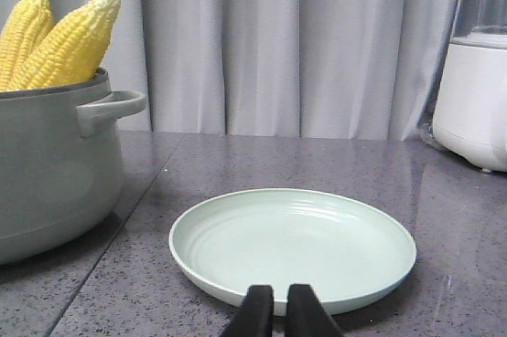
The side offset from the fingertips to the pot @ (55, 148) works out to 161 mm to the left.
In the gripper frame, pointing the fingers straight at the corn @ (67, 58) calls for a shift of 165 mm to the left and 48 mm up.
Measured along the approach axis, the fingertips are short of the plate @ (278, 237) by 271 mm.
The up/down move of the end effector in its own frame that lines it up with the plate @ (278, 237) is 105 mm down.
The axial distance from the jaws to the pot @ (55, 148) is 225 mm.
